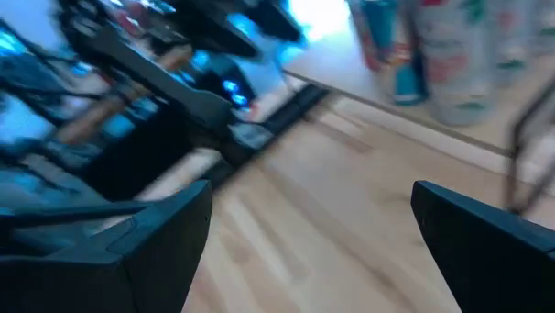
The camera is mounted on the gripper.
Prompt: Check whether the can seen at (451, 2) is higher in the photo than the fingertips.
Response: Yes.

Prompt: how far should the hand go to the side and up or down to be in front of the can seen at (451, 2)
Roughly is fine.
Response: Right: 0.11 m, up: 0.08 m.

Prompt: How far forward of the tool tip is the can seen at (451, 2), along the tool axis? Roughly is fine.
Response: 0.15 m.

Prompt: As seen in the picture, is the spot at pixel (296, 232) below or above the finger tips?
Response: Below.

